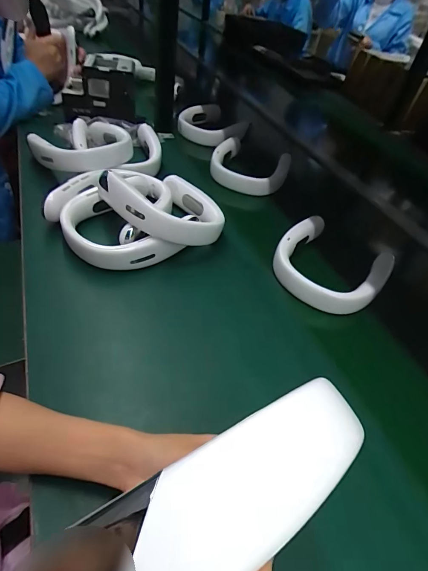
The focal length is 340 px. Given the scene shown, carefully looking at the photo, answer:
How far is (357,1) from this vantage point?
189.2cm

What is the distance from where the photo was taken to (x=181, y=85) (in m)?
1.119

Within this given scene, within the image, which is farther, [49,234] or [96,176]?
[96,176]

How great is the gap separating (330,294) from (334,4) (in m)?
2.188

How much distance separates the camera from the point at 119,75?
2.733 ft

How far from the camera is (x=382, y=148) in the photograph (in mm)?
1386

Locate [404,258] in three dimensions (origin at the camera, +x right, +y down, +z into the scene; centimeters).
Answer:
(97.8, -14.1, 172.7)

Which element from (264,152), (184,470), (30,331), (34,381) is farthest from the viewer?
(264,152)

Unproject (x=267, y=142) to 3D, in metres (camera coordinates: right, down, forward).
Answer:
(0.202, -0.537, 1.262)

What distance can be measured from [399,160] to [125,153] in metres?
1.189

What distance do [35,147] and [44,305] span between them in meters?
0.388

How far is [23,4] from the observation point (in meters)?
0.821

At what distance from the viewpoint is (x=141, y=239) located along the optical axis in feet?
1.755

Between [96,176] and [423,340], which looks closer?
[96,176]

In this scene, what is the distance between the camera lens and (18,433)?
314 mm

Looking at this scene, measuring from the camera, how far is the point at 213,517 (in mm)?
141

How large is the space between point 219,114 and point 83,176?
0.578 metres

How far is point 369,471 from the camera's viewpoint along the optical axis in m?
0.475

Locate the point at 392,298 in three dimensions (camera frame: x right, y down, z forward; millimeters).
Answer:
(921, 67, 1737)

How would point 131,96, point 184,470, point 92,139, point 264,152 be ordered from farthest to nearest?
point 264,152 → point 131,96 → point 92,139 → point 184,470

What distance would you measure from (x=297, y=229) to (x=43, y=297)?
446mm

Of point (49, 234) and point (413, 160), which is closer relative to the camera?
point (49, 234)

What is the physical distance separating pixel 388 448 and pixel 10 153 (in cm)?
106.6
